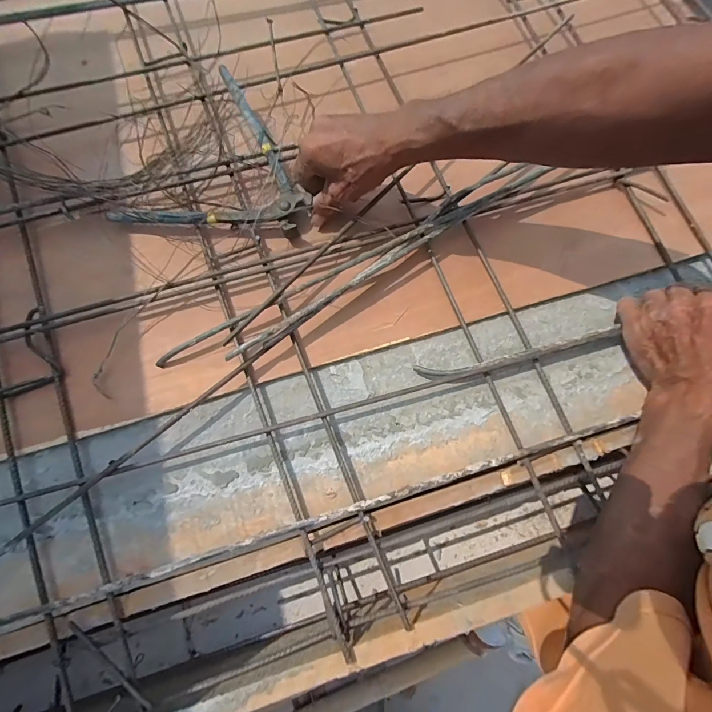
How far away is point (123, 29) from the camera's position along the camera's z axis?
504 mm

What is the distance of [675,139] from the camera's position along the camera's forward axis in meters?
0.244

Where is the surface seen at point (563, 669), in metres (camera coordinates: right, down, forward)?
(0.127, 0.191, 0.230)

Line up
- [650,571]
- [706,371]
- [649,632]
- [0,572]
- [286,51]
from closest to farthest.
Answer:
[649,632], [650,571], [706,371], [0,572], [286,51]

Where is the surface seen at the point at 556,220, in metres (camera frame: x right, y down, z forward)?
(0.225, -0.152, 0.421)

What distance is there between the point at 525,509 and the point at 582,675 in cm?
25.1

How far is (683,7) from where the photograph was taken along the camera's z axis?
1.770ft

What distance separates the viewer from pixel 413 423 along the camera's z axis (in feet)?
1.190

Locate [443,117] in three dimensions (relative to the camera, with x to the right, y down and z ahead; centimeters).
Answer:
(6.7, -18.3, 28.9)

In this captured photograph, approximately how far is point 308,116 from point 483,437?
1.411 feet

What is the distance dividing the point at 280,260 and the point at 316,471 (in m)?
0.216

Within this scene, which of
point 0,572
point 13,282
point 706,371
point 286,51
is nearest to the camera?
point 706,371

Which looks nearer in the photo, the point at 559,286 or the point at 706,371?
the point at 706,371

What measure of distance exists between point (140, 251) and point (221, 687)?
42.0 centimetres

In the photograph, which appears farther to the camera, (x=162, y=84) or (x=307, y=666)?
(x=162, y=84)

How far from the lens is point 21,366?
372 millimetres

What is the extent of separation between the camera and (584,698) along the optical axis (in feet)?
0.665

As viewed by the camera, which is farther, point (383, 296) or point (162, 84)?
point (162, 84)

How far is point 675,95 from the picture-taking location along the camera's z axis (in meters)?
0.221

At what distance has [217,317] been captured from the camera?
1.284ft

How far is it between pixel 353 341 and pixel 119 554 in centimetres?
28.4

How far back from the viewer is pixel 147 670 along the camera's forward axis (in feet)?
1.315

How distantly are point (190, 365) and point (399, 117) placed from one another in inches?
11.64
